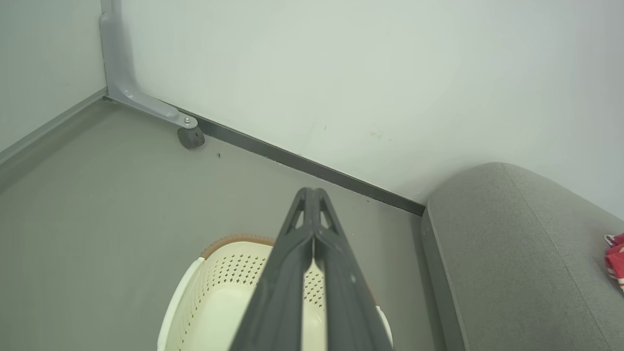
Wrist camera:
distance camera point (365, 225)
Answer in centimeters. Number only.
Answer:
75.0
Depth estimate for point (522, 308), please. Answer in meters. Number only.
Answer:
0.424
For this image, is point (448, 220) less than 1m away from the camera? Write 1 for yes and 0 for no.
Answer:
1
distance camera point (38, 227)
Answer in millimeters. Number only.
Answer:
414
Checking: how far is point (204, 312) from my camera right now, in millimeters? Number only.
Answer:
436
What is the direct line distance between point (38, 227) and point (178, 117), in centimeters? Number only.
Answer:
35.5
